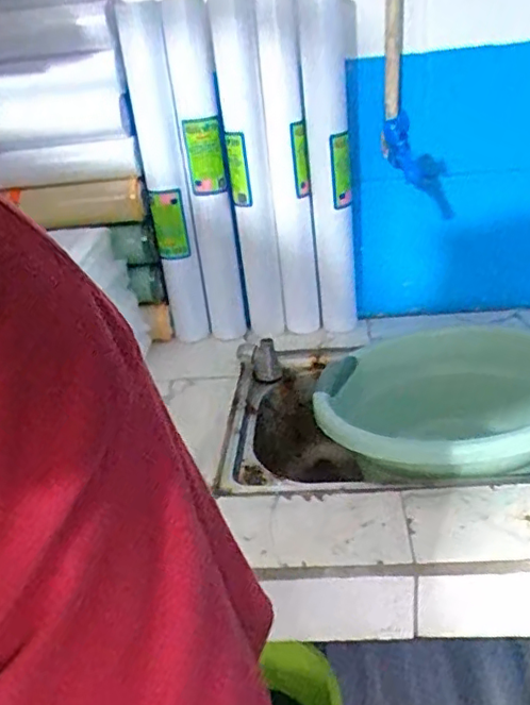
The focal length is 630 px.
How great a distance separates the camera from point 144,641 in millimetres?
206

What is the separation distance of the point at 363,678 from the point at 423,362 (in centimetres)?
73.3

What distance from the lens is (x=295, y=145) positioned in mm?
937

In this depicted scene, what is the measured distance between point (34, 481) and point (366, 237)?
39.34 inches

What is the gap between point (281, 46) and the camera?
89.3 cm

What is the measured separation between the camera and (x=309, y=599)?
0.62 m

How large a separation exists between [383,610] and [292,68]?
71.6 centimetres

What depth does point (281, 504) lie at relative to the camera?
684 millimetres

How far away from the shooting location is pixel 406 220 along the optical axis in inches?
39.37

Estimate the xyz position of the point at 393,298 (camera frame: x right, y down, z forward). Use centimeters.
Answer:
(23.2, -9.8, 114.0)

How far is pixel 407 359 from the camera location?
100.0cm

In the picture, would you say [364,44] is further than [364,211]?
No

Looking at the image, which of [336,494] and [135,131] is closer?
[336,494]

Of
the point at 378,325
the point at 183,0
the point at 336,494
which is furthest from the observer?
the point at 378,325

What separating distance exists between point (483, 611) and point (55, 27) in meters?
0.89

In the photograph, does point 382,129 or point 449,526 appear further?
point 382,129

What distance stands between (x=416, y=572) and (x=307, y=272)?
56.7 centimetres

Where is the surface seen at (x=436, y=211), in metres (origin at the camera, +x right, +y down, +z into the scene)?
(0.252, -0.207, 0.929)

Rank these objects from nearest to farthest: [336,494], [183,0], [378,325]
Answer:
[336,494] < [183,0] < [378,325]

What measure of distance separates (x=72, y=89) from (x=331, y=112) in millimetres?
387

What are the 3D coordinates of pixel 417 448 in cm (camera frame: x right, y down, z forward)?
(16.6, 10.4, 68.0)

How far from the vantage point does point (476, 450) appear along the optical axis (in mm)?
656

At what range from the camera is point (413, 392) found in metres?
1.01
